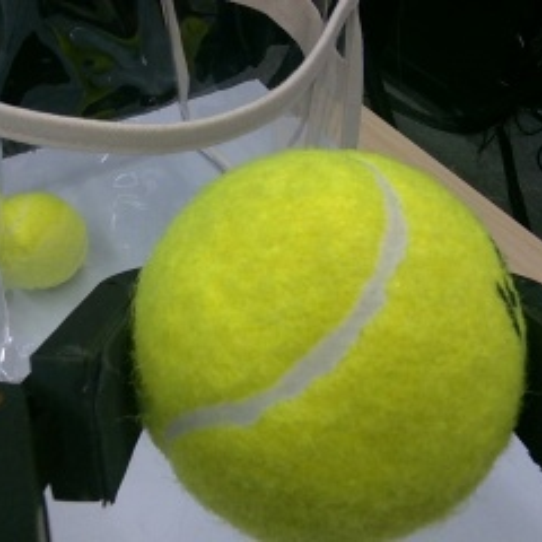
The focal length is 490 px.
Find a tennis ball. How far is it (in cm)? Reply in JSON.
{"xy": [35, 231], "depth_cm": 31.0}
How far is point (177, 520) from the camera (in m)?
0.27
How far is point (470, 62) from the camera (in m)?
1.49
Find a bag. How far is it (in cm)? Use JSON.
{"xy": [98, 102], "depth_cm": 40.8}
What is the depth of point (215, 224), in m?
0.07
